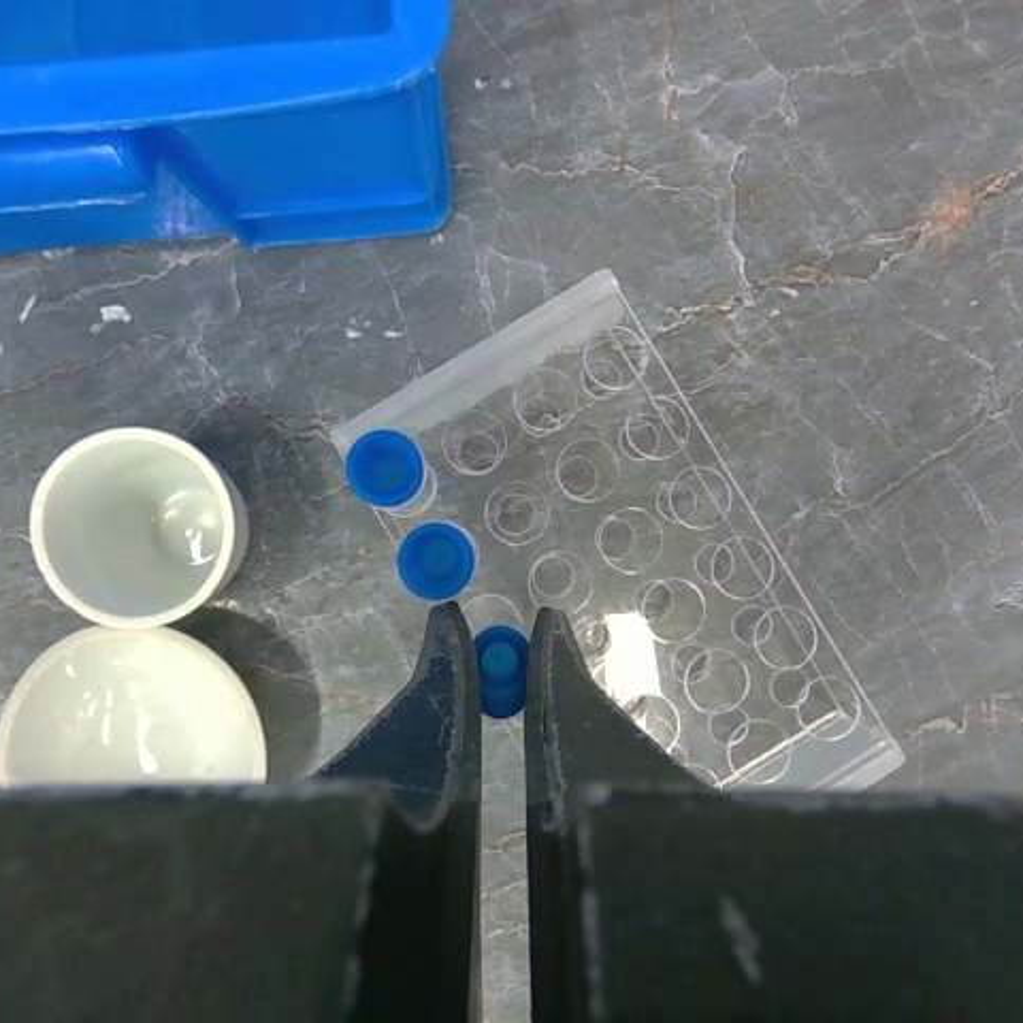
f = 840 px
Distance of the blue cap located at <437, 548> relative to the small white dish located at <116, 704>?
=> 4.5 inches
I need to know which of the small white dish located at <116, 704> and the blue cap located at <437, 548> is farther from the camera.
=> The small white dish
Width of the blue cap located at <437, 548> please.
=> 0.5 inches
